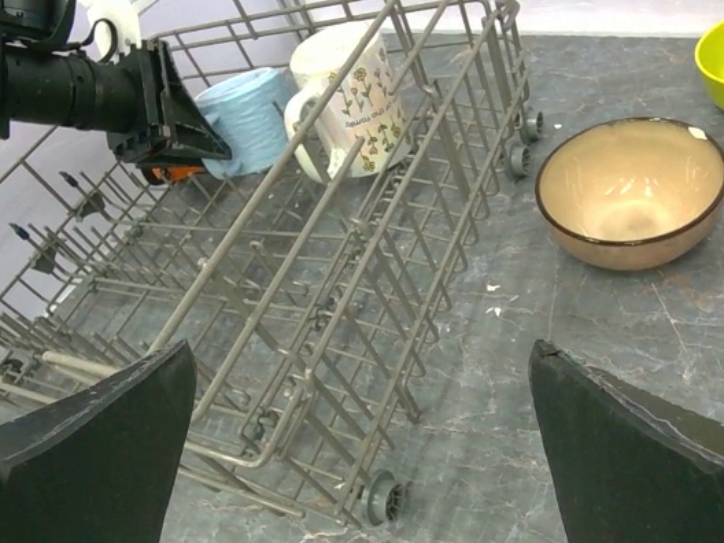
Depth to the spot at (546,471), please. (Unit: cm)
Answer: About 38.2 cm.
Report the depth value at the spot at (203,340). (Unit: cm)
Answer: About 58.7 cm.
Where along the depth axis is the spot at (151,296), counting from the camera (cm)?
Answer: Roughly 66.2 cm.
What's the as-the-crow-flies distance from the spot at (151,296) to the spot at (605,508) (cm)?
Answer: The distance is about 62.6 cm.
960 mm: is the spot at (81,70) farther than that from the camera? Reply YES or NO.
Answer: NO
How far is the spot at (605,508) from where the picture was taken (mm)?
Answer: Maybe 101 mm.
